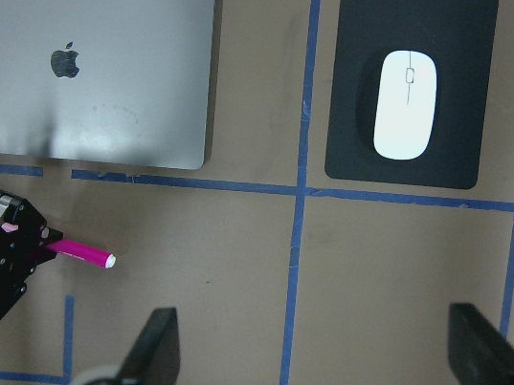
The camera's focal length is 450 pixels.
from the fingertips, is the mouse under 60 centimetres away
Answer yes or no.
yes
